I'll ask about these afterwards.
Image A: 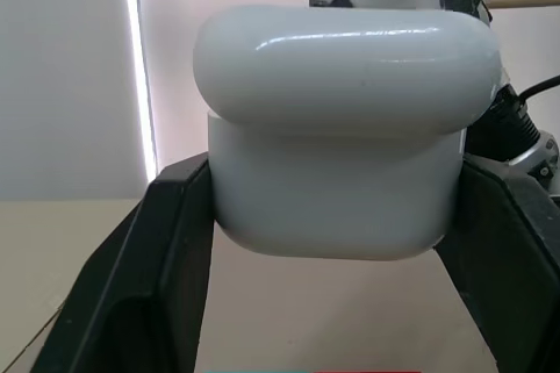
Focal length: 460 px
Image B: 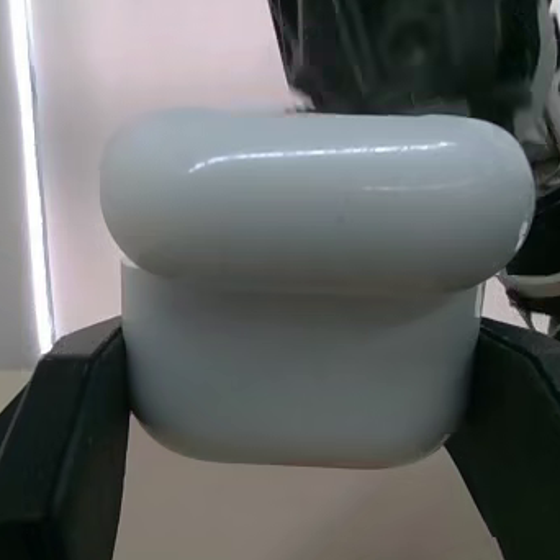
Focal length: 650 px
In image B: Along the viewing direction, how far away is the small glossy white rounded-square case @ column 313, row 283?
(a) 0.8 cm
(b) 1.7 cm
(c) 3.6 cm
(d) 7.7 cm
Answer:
d
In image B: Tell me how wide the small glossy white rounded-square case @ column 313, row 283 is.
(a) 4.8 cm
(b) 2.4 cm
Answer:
a
